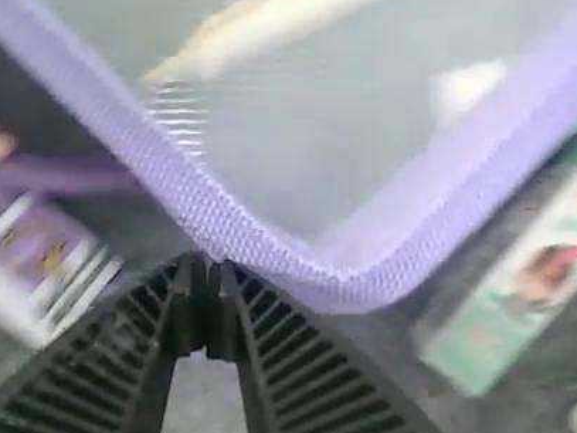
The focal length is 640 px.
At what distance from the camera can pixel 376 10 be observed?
0.489 feet

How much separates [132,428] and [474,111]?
10.4 cm

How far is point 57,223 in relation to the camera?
158 millimetres

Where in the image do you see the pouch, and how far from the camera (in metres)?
(275,0), 0.150 metres

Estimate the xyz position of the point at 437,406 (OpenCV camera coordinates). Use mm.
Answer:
(36, 46, 160)

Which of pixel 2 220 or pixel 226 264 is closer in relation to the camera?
pixel 226 264

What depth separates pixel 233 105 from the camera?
15.2 cm

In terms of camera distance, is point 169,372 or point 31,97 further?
point 31,97

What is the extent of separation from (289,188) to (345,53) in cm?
3.5

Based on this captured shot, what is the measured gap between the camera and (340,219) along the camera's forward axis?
154mm

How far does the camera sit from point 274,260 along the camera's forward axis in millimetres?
136

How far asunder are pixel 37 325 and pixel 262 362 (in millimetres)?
80

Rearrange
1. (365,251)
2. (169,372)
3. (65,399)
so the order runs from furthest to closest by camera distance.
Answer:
(365,251)
(169,372)
(65,399)

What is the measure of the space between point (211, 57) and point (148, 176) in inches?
1.31

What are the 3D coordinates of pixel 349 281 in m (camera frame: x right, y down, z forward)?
(0.013, 0.014, 0.136)

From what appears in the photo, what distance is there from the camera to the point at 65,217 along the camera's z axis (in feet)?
0.518

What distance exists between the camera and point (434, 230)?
144 millimetres

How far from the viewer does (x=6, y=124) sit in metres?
0.157
